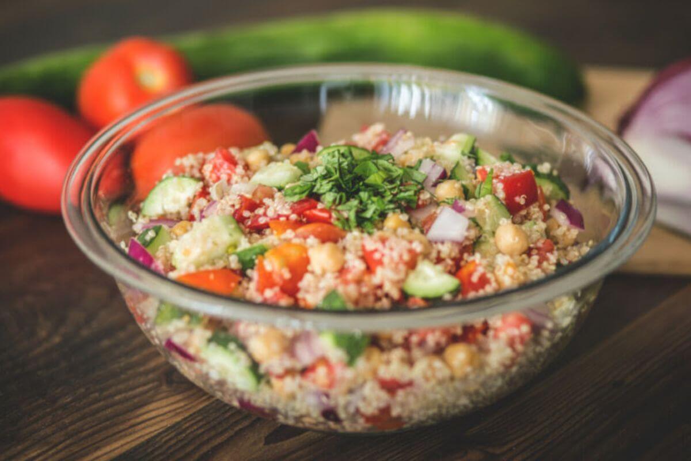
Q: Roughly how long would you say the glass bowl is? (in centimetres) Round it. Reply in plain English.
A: The longest measurement of the glass bowl is around 19 cm.
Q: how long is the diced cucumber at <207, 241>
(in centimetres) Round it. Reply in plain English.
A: Based on the photo, the length of the diced cucumber at <207, 241> is estimated at 3 cm.
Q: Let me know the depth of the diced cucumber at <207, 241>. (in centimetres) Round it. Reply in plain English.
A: The diced cucumber at <207, 241> lies at roughly 38 cm from the camera.
